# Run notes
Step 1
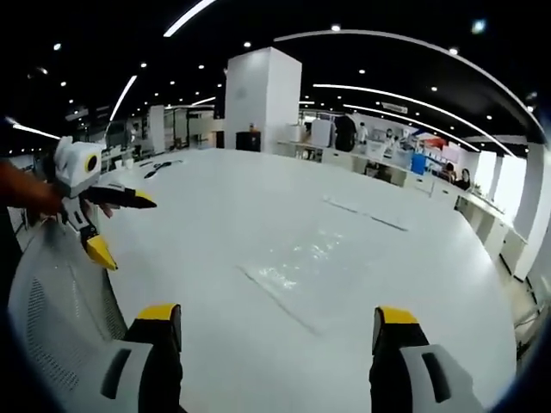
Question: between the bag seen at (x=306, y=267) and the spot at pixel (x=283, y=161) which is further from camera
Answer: The spot at pixel (x=283, y=161).

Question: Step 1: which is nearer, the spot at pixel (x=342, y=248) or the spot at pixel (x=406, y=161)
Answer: The spot at pixel (x=342, y=248).

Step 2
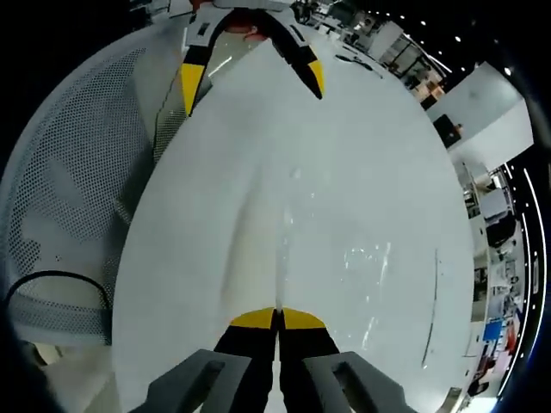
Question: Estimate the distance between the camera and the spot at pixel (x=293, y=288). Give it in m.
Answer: 0.189 m.

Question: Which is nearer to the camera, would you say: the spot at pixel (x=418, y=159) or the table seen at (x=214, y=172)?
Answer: The table seen at (x=214, y=172).

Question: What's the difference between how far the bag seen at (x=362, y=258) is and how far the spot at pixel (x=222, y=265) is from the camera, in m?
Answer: 0.057 m.

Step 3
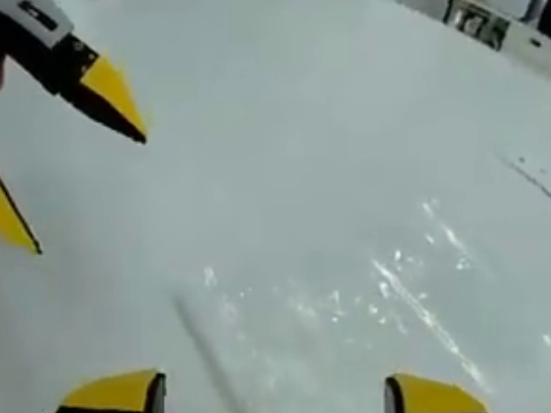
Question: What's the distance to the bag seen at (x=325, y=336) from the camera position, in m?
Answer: 0.226 m.

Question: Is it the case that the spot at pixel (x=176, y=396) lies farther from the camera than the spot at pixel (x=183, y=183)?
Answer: No.

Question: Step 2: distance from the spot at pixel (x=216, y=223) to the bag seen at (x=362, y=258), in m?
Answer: 0.195 m.

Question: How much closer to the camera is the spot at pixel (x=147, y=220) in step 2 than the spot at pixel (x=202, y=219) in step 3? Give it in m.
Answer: 0.123 m.

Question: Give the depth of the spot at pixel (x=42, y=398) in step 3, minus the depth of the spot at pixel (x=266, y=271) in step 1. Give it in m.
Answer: -0.123 m.

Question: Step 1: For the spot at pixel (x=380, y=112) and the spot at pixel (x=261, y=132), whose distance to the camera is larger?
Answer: The spot at pixel (x=380, y=112).

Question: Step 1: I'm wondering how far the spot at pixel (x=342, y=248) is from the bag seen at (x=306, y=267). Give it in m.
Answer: 0.101 m.

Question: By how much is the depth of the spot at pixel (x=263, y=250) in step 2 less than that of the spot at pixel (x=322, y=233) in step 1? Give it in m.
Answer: 0.207 m.

